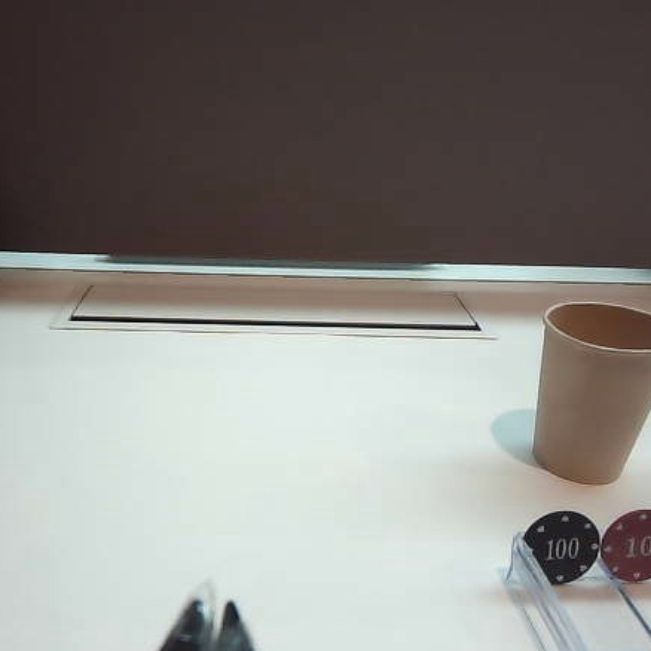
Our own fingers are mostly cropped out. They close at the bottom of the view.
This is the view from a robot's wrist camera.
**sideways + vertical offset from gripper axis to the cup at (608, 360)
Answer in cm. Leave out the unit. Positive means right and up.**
[+18.5, -9.7]

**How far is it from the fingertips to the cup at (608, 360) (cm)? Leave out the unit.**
32.8

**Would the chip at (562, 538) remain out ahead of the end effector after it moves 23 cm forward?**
No.

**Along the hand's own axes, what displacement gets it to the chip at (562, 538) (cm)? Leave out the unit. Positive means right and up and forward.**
[+14.3, -15.0, +17.5]

